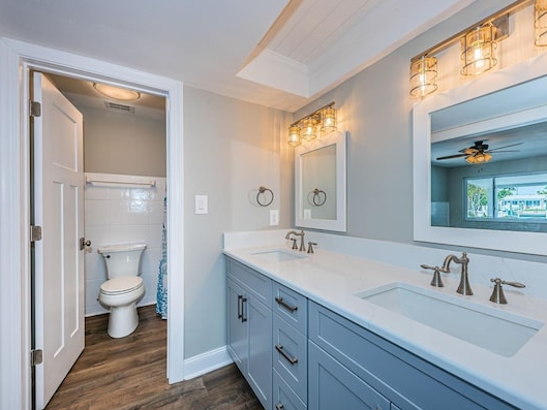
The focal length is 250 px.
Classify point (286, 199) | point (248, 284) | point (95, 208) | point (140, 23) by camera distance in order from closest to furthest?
1. point (140, 23)
2. point (248, 284)
3. point (286, 199)
4. point (95, 208)

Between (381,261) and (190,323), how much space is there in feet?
4.57

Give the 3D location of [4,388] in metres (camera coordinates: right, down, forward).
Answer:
(-1.38, 0.95, 1.38)

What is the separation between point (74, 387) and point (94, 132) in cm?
238

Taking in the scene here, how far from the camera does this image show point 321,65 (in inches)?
71.2

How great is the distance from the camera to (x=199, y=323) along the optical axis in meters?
1.85

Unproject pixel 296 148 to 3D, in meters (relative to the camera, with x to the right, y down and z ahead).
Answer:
(0.21, -0.50, 2.18)

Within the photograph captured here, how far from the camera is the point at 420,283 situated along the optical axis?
108cm

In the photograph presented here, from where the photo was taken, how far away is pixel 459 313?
0.89 m

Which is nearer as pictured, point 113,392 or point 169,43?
point 169,43

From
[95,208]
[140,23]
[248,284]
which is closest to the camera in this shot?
[140,23]

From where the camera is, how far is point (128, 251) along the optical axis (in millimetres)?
2760

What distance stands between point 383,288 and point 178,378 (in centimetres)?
156

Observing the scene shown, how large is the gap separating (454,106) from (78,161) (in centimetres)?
253

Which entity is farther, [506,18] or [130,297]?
[130,297]

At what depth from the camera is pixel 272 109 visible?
2.16m

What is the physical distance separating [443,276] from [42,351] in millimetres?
2261

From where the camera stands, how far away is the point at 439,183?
1.14 metres

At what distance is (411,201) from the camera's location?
126 cm

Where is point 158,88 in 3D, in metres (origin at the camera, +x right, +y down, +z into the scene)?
(-0.76, -0.79, 1.74)

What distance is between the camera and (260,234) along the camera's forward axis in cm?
206

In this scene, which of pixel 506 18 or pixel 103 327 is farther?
pixel 103 327

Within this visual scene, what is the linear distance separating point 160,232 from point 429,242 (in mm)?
2859
